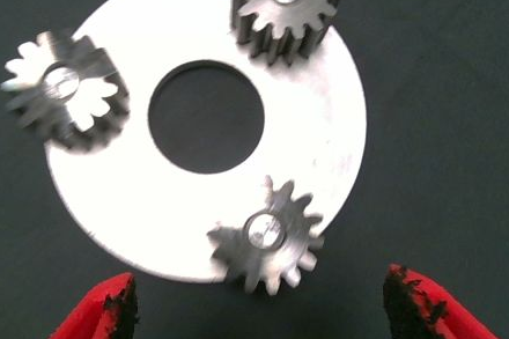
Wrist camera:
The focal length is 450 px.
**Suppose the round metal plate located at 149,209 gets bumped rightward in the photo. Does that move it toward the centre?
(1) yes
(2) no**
(1)

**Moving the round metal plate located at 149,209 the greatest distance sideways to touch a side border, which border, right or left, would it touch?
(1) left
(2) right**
(2)

